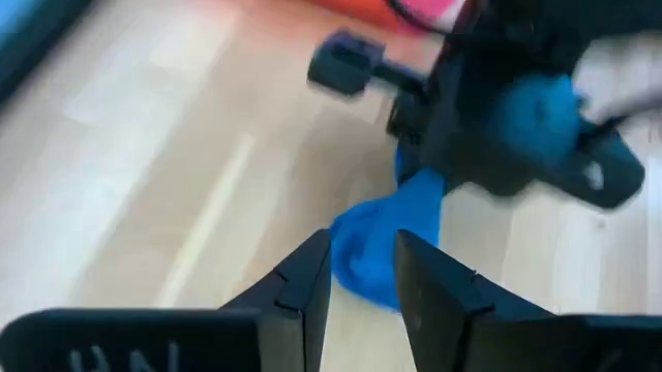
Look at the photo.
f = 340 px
How far do I shift left or right to line up with the blue towel at 385,248? I need it in centimeters. Format: JSON Positive means right. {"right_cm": 2.2}
In the eye-in-hand camera, how far vertically is the blue towel at 385,248 from the gripper's approach line? I need it in centimeters. Format: JSON Count up as positive. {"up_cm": -5.2}
What is the depth gap between the gripper fingertips and the blue towel at 385,248, along the approach direction only? I need it in centimeters. Format: JSON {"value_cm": 9.1}
